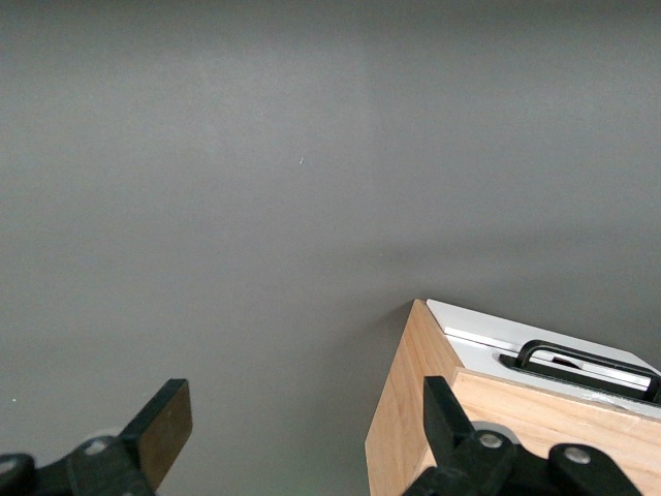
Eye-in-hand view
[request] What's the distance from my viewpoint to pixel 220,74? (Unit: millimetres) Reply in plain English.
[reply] The camera sees pixel 220,74 at a depth of 513 millimeters.
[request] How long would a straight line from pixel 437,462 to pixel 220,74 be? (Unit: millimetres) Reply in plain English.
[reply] The distance of pixel 437,462 from pixel 220,74 is about 517 millimeters.
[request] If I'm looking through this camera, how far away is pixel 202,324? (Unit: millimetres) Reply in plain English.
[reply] Pixel 202,324 has a depth from the camera of 592 millimeters.
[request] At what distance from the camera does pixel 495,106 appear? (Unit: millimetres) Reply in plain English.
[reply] In this image, the depth of pixel 495,106 is roughly 523 millimeters.
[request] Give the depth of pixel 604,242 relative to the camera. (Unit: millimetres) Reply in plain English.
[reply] The distance between the camera and pixel 604,242 comes out to 564 millimeters.
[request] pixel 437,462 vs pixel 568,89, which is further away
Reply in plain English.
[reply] Ranking pixel 437,462 and pixel 568,89 by depth, the farther comes out as pixel 568,89.
